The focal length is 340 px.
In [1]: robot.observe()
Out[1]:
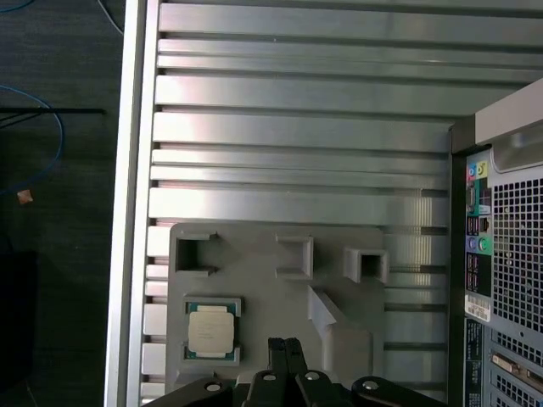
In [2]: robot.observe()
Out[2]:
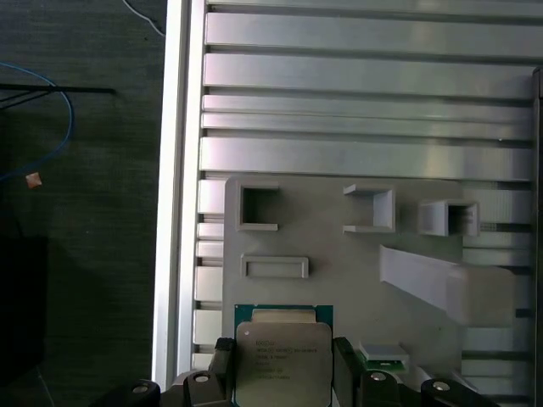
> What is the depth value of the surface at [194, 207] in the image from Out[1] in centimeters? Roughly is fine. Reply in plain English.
The camera is 35 centimeters from the surface at [194, 207] in the image from Out[1].
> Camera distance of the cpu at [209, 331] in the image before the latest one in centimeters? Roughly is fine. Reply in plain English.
32 centimeters.
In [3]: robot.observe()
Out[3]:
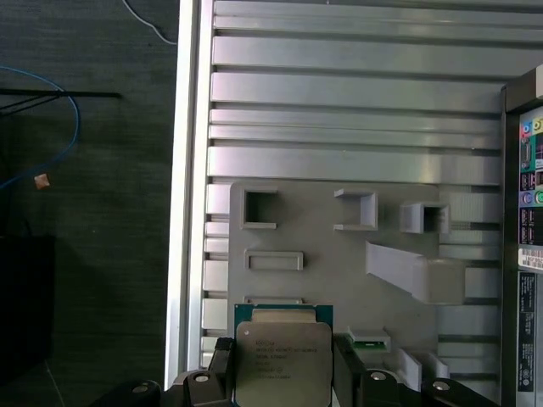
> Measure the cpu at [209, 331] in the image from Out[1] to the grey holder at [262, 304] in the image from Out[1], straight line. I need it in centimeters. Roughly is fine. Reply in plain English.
My estimate is 6 centimeters.
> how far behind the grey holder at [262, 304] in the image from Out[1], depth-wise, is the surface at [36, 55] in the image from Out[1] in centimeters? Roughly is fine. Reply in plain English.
Something like 90 centimeters.
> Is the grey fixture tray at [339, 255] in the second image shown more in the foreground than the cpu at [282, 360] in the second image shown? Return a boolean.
False
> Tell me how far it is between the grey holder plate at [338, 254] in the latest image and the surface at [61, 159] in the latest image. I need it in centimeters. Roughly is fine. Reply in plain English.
About 120 centimeters apart.
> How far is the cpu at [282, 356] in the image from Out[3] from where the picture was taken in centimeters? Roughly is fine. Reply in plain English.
14 centimeters or so.
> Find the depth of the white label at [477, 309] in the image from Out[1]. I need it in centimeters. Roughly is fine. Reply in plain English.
Looks like 31 centimeters.
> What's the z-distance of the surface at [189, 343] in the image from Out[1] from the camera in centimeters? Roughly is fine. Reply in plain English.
Roughly 32 centimeters from the viewpoint.
